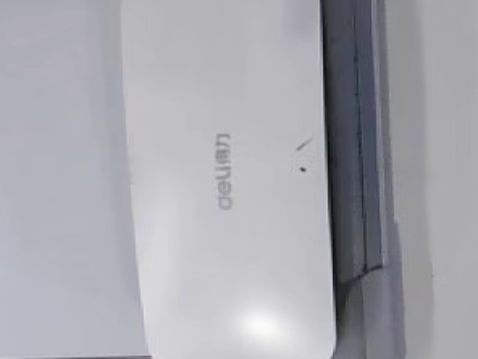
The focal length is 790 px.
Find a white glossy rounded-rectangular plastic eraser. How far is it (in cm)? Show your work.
Pixel: (218, 26)
Edges: (131, 172), (324, 162)
Size in the image = √((324 - 131)² + (172 - 162)²) = 193 px
True size ≈ 5.9 cm
Depth = focal length · true size / size in the image = 790 · 5.9 / 193 = 24.2 cm
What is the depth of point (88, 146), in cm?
27.8
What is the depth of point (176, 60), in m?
0.236
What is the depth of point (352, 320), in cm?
26.3
